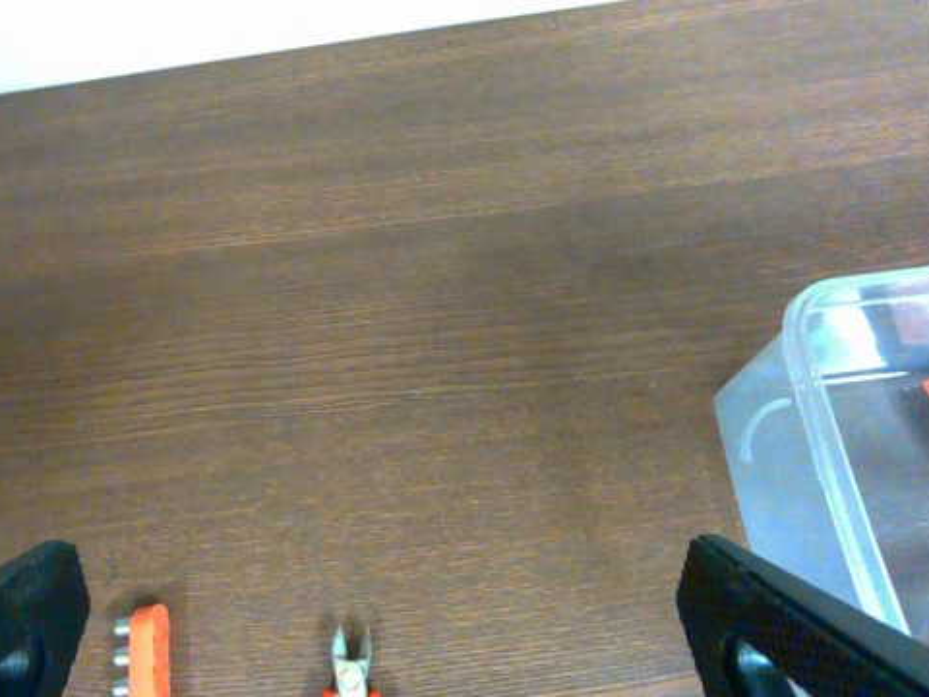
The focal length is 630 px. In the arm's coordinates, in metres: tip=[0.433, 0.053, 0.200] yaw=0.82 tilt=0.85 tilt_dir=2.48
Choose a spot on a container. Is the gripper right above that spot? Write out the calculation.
Container: pixel (817, 436)
Going straight down, the gripper lands at: (432, 597)
Error right in the picture ≈ 0.132 m
Error up in the picture ≈ 0.048 m
Picture right, in the arm's axes = (cos(yaw), sin(yaw)) = (cos(0.82), sin(0.82)) = (0.682, 0.731)
Picture up, in the arm's axes = (-sin(yaw), cos(yaw)) = (-0.731, 0.682)
Move = error right × picture right + error up × picture up = 0.132 × (0.682, 0.731) + 0.048 × (-0.731, 0.682) = (0.055, 0.129) m
Target = tip + move = (0.433, 0.053) + (0.055, 0.129) = (0.488, 0.182) m
Length of the move = √(0.055² + 0.129²) = 0.140 m
Lined up (within 0.02 m)? 0.140 ≥ 0.02, so no
